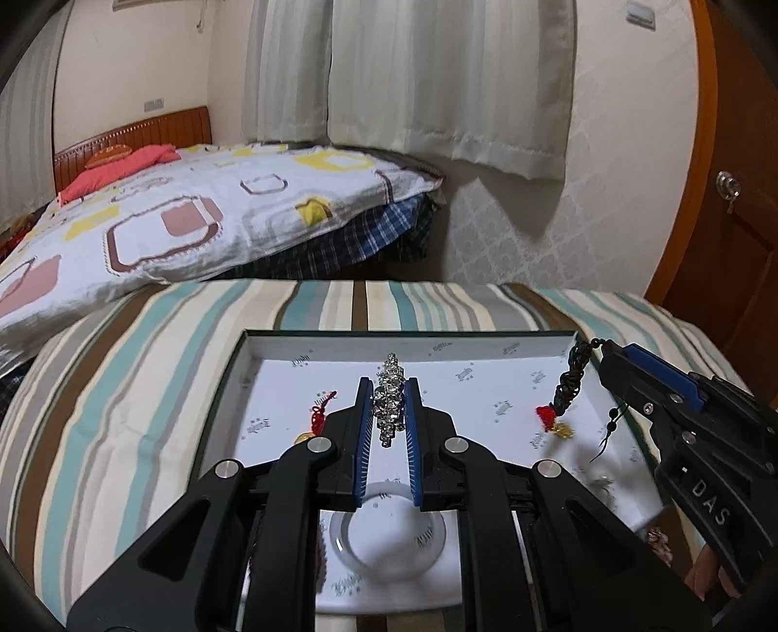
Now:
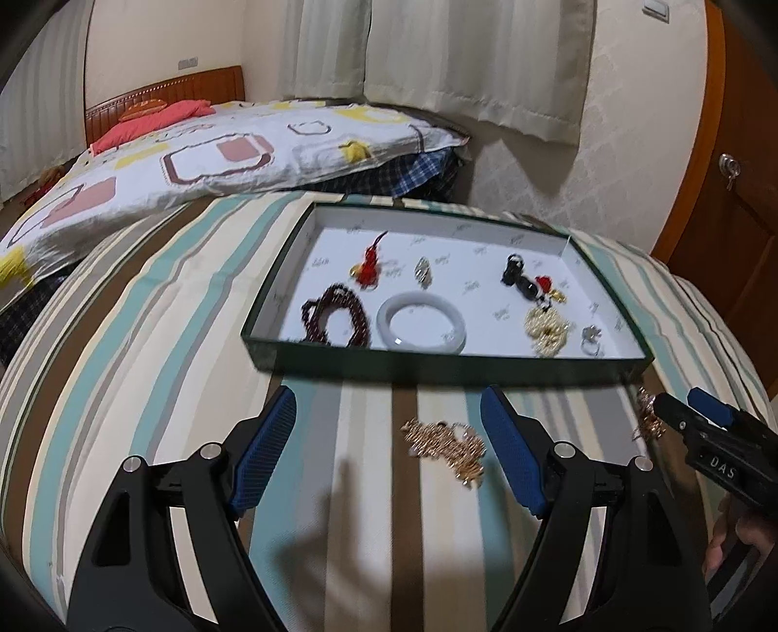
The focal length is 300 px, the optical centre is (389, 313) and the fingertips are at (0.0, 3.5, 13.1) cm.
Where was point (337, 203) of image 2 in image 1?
[277, 325]
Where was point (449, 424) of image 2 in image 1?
out of view
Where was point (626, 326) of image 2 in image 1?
[642, 460]
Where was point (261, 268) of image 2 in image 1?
[188, 439]
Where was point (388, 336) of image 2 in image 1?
[347, 553]
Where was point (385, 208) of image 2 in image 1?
[338, 335]
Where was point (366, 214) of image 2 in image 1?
[314, 343]
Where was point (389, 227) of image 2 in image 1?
[346, 355]
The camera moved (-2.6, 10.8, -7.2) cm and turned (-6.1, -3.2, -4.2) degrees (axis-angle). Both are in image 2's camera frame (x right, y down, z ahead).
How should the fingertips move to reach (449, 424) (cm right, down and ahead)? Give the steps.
Same point in image 1: out of view, so can't triangulate
Depth by eye ≈ 17.9 cm
Right of the camera ≈ 3.8 cm
Down from the camera ≈ 7.1 cm
From the fingertips = (right, down, depth) − fingertips = (3.8, 7.1, 17.9) − (0.0, 3.5, 13.1) = (3.8, 3.6, 4.8) cm
Between the fingers? no
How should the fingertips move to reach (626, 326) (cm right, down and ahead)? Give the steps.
Same point in image 1: (642, 460)
Lens distortion: too large to triangulate
Depth by eye ≈ 23.0 cm
Right of the camera ≈ 23.7 cm
Down from the camera ≈ 1.3 cm
From the fingertips = (right, down, depth) − fingertips = (23.7, 1.3, 23.0) − (0.0, 3.5, 13.1) = (23.7, -2.2, 9.9) cm
Between the fingers? no
